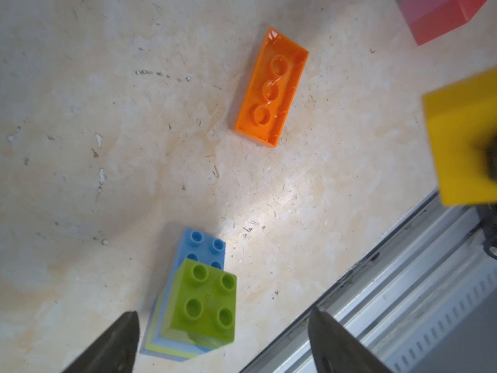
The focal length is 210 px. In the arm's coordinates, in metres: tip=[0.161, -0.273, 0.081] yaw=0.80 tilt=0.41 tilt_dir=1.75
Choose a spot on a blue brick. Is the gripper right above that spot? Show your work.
Blue brick: pixel (198, 247)
Spot straight below the gripper: (217, 312)
Offset right in the picture ≈ -0.002 m
Offset up in the picture ≈ 0.016 m
Picture right, in the arm's axes = (cos(yaw), sin(yaw)) = (cos(0.80), sin(0.80)) = (0.697, 0.717)
Picture up, in the arm's axes = (-sin(yaw), cos(yaw)) = (-0.717, 0.697)
Move = offset right × picture right + offset up × picture up = -0.002 × (0.697, 0.717) + 0.016 × (-0.717, 0.697) = (-0.013, 0.010) m
New position = tip + move = (0.161, -0.273) + (-0.013, 0.010) = (0.148, -0.263) m
Distance to move = √((-0.013)² + 0.010²) = 0.016 m
Lined up (within 0.02 m)? 0.016 < 0.02, so yes
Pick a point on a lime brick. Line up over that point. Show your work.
Lime brick: pixel (204, 302)
Spot straight below the gripper: (217, 312)
Offset right in the picture ≈ -0.006 m
Offset up in the picture ≈ 0.004 m
Picture right, in the arm's axes = (cos(yaw), sin(yaw)) = (cos(0.80), sin(0.80)) = (0.697, 0.717)
Picture up, in the arm's axes = (-sin(yaw), cos(yaw)) = (-0.717, 0.697)
Move = offset right × picture right + offset up × picture up = -0.006 × (0.697, 0.717) + 0.004 × (-0.717, 0.697) = (-0.007, -0.002) m
New position = tip + move = (0.161, -0.273) + (-0.007, -0.002) = (0.154, -0.275) m
Distance to move = √((-0.007)² + (-0.002)²) = 0.007 m
Already lined up (within 0.02 m)? 0.007 < 0.02, so yes
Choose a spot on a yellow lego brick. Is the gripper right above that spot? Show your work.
Yellow lego brick: pixel (469, 107)
Spot straight below the gripper: (217, 312)
Offset right in the picture ≈ 0.050 m
Offset up in the picture ≈ 0.076 m
Picture right, in the arm's axes = (cos(yaw), sin(yaw)) = (cos(0.80), sin(0.80)) = (0.697, 0.717)
Picture up, in the arm's axes = (-sin(yaw), cos(yaw)) = (-0.717, 0.697)
Move = offset right × picture right + offset up × picture up = 0.050 × (0.697, 0.717) + 0.076 × (-0.717, 0.697) = (-0.020, 0.089) m
New position = tip + move = (0.161, -0.273) + (-0.020, 0.089) = (0.141, -0.184) m
Distance to move = √((-0.020)² + 0.089²) = 0.091 m
Lined up (within 0.02 m)? 0.091 ≥ 0.02, so no
